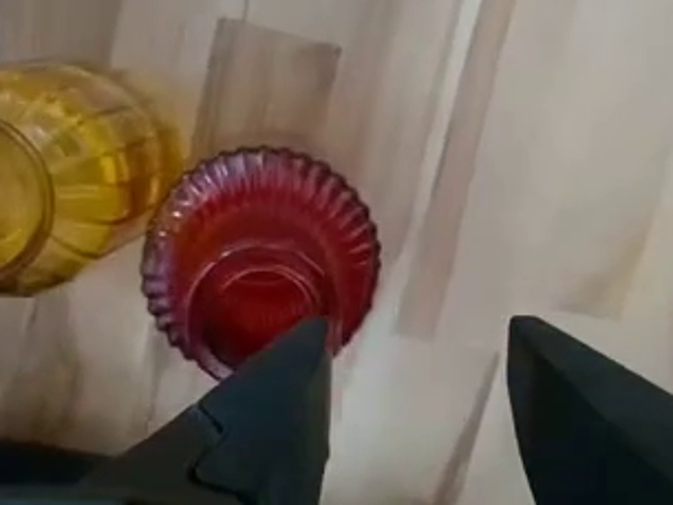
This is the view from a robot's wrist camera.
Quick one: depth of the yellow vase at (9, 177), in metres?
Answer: Close to 0.149 metres.
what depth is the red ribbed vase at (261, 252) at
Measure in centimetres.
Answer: Approximately 14.0 centimetres.
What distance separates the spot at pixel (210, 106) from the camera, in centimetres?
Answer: 25.0 centimetres, roughly.
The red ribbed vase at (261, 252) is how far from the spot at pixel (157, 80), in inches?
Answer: It comes to 5.1 inches.
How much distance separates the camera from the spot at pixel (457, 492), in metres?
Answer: Roughly 0.290 metres.
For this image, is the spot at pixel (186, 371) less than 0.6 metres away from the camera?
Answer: yes
